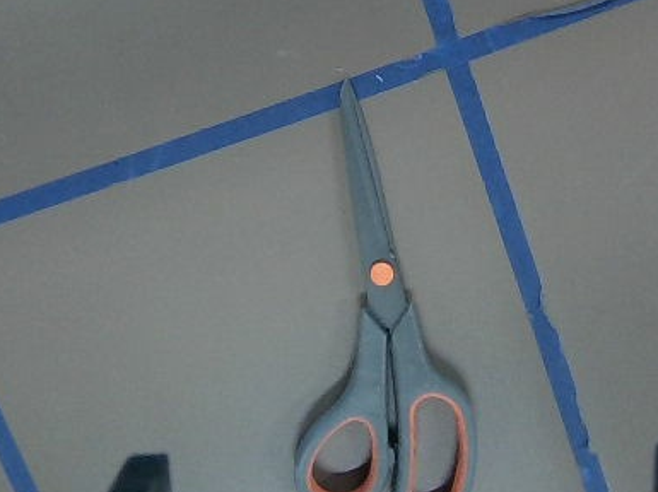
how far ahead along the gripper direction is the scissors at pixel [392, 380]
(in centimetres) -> About 17.7 centimetres
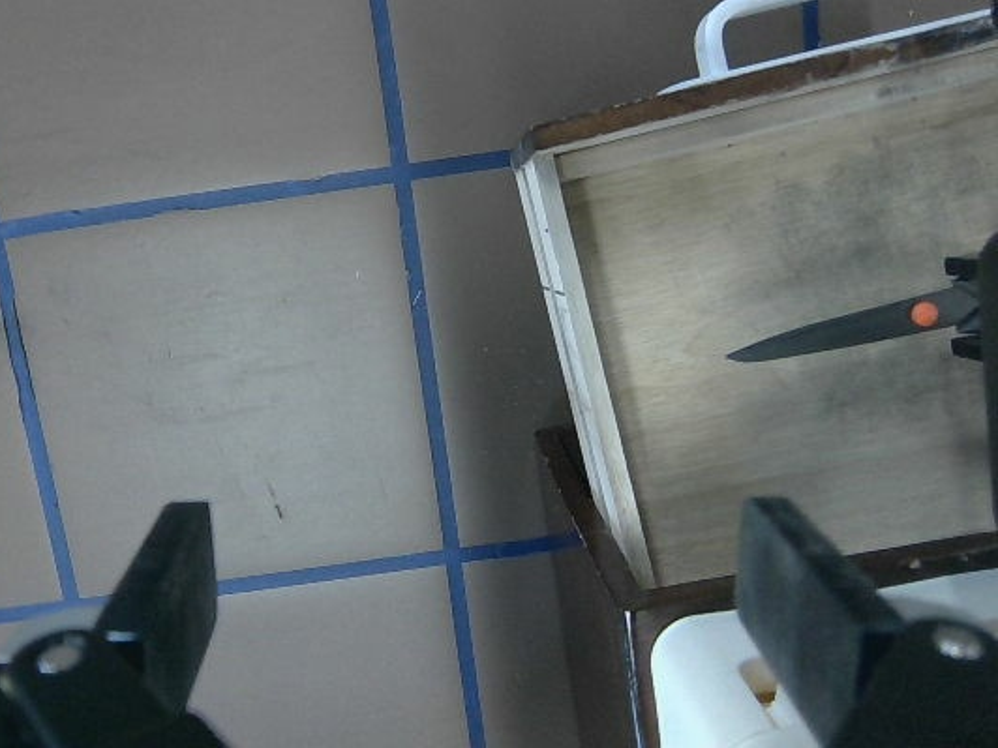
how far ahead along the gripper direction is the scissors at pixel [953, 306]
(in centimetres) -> About 20.9 centimetres
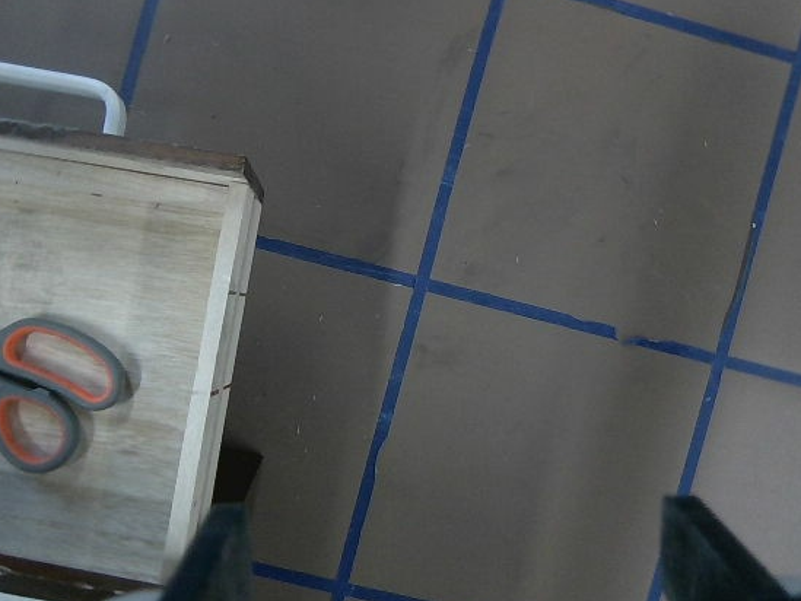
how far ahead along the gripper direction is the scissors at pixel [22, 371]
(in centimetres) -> About 20.5 centimetres
